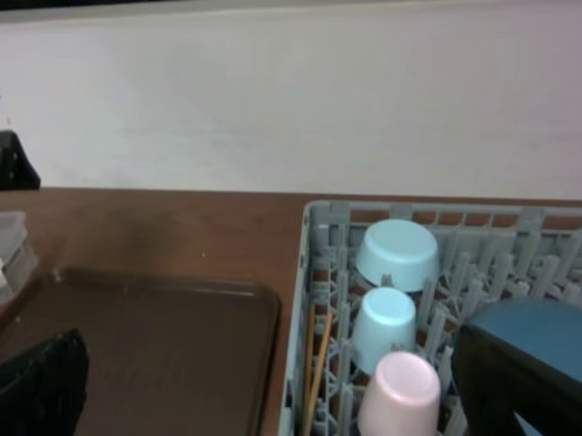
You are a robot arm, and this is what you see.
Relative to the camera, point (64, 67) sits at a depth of 746 millimeters.
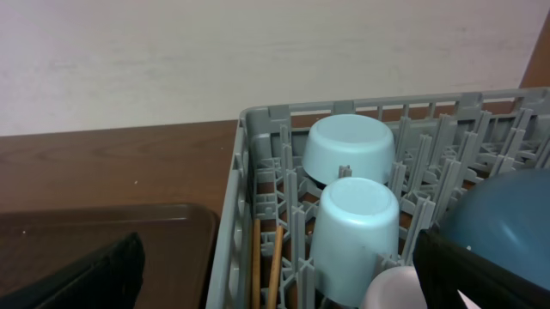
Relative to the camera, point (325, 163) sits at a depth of 315 millimeters.
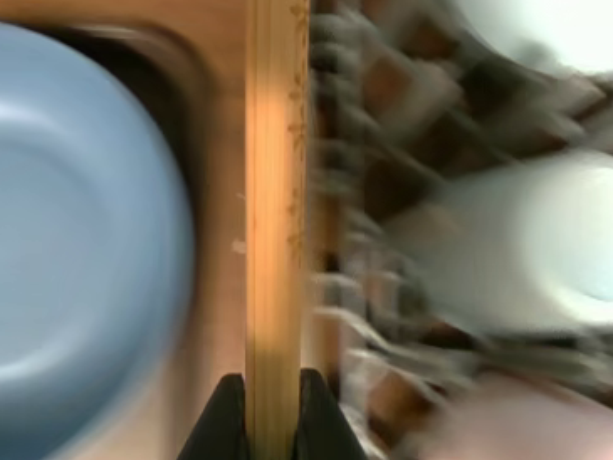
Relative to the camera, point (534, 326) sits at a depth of 207 millimeters.
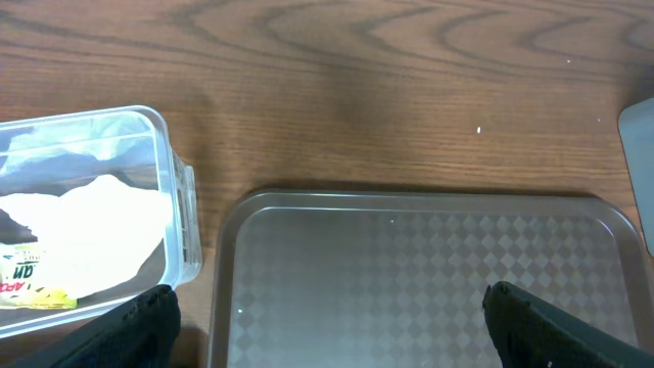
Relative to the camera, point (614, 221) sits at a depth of 339 millimeters.
